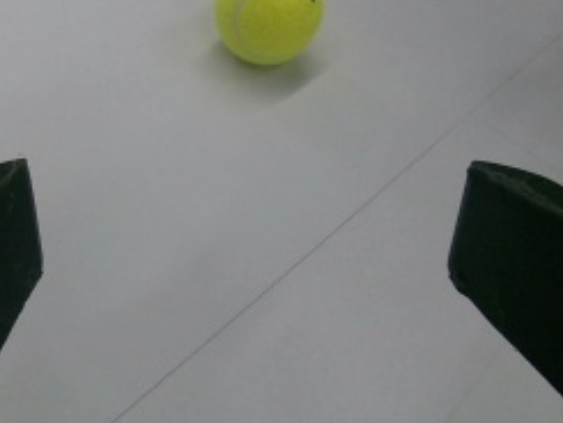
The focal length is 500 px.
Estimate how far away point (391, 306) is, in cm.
23.6
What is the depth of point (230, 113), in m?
0.300
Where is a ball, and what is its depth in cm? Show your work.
Position in the image: (270, 8)
Edges: (214, 10), (322, 10)
Size in pixels = 322 - 214 = 108 px
Actual size ≈ 6.4 cm
Distance = focal length * actual size / size in pixels = 500 * 6.4 / 108 = 29.6 cm
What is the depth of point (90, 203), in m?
0.253
